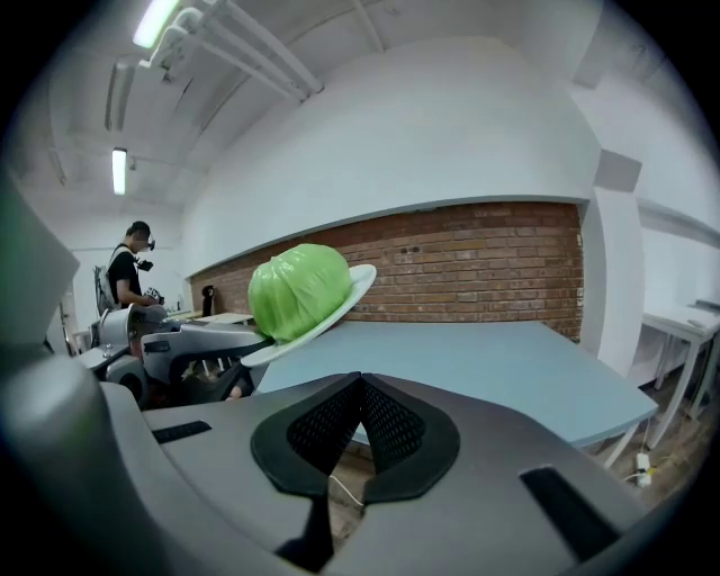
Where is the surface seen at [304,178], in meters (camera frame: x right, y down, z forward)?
(-0.412, -0.782, 1.046)

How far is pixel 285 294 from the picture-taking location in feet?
0.382

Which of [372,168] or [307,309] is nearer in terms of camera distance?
[307,309]

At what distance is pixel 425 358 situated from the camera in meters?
0.560

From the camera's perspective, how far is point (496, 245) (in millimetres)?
753

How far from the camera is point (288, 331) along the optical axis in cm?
12.0

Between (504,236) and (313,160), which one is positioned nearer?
(504,236)

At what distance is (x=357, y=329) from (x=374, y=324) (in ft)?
0.389

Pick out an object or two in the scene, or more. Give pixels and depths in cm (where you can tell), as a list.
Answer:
- cabbage [297,288]: 11.6 cm
- table [474,353]: 52.7 cm
- person [126,280]

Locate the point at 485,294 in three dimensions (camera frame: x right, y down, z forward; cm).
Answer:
(66.6, 3.1, 80.2)

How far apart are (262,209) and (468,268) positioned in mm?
1591

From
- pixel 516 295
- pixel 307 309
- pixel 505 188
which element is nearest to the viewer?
pixel 307 309

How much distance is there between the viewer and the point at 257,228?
4.275ft

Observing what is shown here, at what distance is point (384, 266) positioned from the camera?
3.349 ft

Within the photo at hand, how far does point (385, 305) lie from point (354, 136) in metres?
1.095

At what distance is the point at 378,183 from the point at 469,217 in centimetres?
53.4

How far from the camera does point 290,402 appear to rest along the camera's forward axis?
0.067m

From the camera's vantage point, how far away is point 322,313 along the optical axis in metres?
0.122
